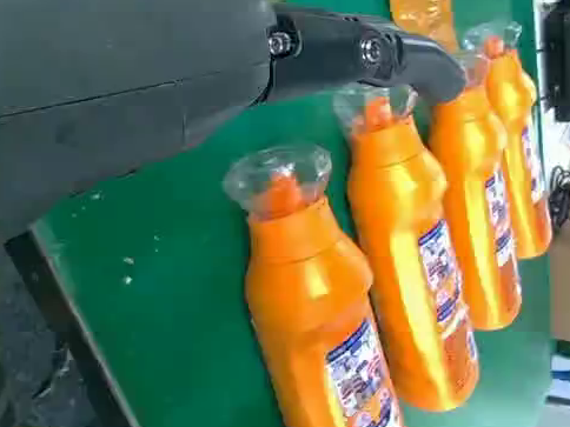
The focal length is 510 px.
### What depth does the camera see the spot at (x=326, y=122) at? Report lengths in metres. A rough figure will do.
0.38 m

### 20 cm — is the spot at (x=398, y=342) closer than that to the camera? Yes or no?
no

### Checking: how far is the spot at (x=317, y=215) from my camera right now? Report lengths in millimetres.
291 mm

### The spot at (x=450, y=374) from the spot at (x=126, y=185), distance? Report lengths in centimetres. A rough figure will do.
29 cm

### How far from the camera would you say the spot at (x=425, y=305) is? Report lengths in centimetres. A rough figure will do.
38 cm

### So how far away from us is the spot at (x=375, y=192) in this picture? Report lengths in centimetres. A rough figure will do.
36 cm

